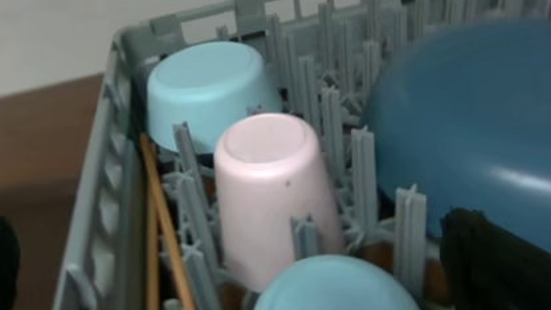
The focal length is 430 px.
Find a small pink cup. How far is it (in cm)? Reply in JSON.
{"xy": [272, 179], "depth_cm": 21.1}
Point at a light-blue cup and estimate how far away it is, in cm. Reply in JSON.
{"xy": [211, 82], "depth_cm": 32.8}
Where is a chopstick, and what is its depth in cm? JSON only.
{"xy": [154, 184], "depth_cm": 33.9}
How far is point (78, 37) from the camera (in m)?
0.603
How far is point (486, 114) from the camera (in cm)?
22.9
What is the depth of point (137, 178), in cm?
33.4
